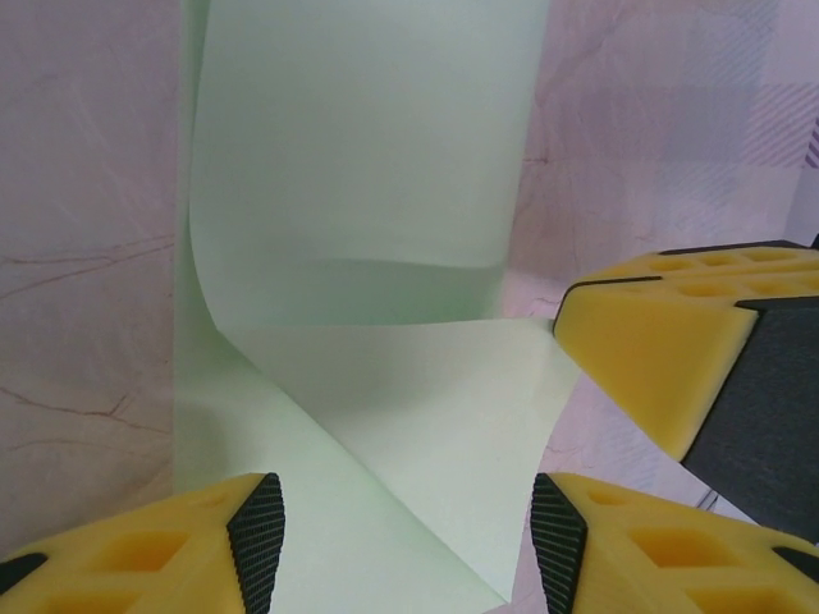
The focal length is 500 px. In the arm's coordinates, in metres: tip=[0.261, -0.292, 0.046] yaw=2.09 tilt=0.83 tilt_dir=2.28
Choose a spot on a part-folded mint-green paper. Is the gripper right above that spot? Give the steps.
Part-folded mint-green paper: pixel (348, 363)
Where the gripper would land: (310, 440)
Offset right in the image ≈ 0.008 m
Offset up in the image ≈ 0.017 m
Image right, in the arm's axes = (cos(yaw), sin(yaw)) = (cos(2.09), sin(2.09)) = (-0.496, 0.868)
Image up, in the arm's axes = (-sin(yaw), cos(yaw)) = (-0.868, -0.496)
Move = offset right × image right + offset up × image up = 0.008 × (-0.496, 0.868) + 0.017 × (-0.868, -0.496) = (-0.019, -0.001) m
Goal = tip + move = (0.261, -0.292) + (-0.019, -0.001) = (0.242, -0.293) m
Distance to move = √((-0.019)² + (-0.001)²) = 0.019 m
Lined up (within 0.02 m)? 0.019 < 0.02, so yes
